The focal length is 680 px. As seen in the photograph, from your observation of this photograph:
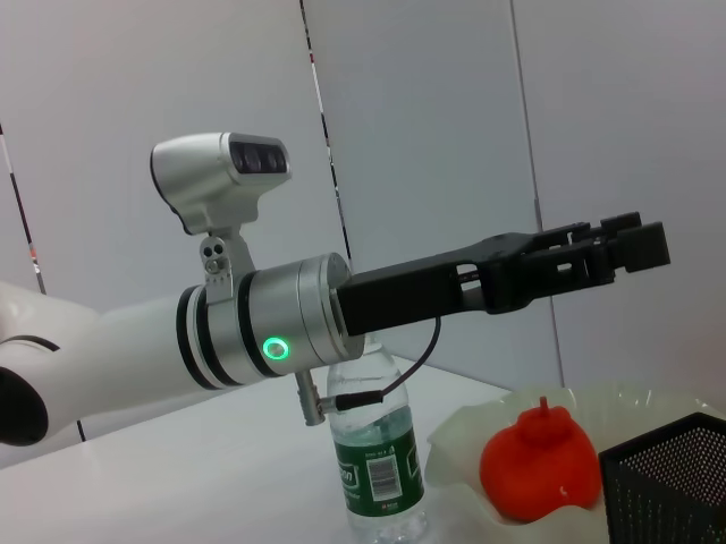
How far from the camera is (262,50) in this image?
3.072 ft

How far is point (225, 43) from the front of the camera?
0.912 metres

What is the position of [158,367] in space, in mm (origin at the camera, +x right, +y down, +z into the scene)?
(-125, 56, 408)

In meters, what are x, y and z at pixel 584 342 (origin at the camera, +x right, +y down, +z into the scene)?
(0.200, 0.065, 0.646)

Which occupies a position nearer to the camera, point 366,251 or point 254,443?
point 254,443

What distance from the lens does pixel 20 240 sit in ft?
2.677

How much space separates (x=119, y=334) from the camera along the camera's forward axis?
16.42 inches

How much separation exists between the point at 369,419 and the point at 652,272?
26.5 centimetres

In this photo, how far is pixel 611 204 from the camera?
581 mm

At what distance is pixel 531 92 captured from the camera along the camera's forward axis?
63.0 cm

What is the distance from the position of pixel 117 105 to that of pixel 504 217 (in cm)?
49.7

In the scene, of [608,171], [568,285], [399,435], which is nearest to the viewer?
[568,285]

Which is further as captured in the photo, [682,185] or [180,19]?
[180,19]

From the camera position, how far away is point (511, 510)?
49.6 centimetres

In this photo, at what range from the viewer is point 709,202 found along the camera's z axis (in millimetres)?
505

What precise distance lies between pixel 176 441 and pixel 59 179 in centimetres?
34.2

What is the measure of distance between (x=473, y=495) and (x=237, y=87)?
2.176 feet

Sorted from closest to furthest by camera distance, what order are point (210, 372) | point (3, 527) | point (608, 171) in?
point (210, 372) → point (608, 171) → point (3, 527)

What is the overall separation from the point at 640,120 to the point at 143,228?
0.607 m

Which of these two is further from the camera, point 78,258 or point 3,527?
point 78,258

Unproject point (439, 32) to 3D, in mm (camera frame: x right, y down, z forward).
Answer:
(72, -253, 723)

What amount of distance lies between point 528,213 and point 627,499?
0.374 m

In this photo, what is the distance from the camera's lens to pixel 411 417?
1.653 feet
